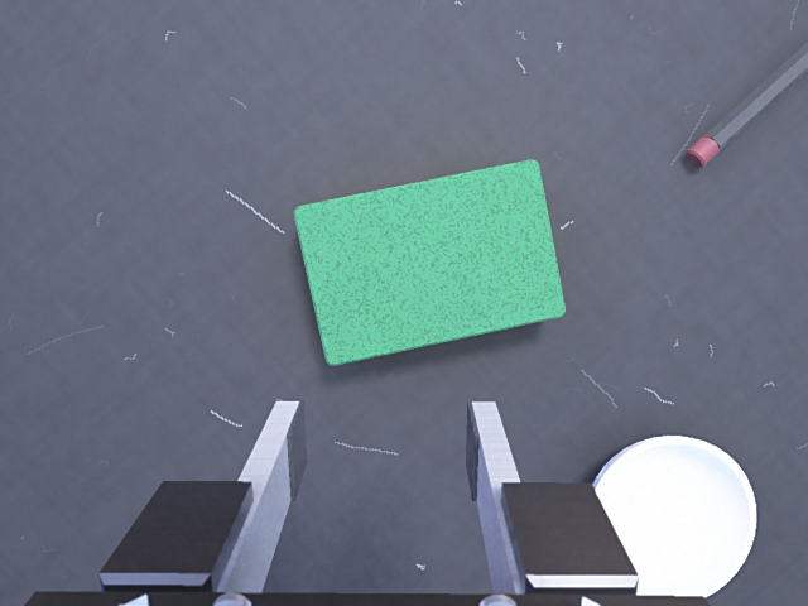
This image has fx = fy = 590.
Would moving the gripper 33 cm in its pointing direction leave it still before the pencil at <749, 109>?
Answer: No
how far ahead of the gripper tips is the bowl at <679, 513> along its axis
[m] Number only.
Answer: 0.128
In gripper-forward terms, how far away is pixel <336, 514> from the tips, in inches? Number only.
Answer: 4.7
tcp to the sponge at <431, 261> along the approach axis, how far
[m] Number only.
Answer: 0.121
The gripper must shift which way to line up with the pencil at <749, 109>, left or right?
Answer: right
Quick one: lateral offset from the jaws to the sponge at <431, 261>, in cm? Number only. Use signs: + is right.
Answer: +1.5
